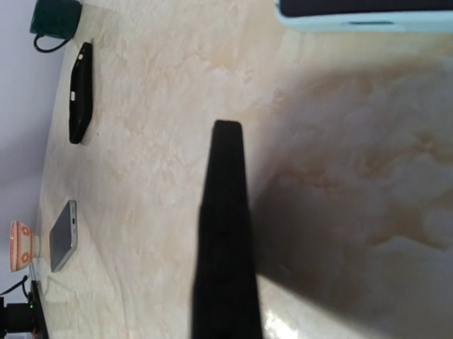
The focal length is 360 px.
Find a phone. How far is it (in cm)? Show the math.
Location: (64, 233)
Edge pixels: (63, 208), (63, 265)
Span in the image = 265 - 208 = 57 px
Actual span ≈ 8.2 cm
Depth = focal length * actual span / span in the image = 360 * 8.2 / 57 = 51.8 cm
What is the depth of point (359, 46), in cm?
13.1
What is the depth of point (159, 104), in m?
0.276
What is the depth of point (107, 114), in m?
0.389
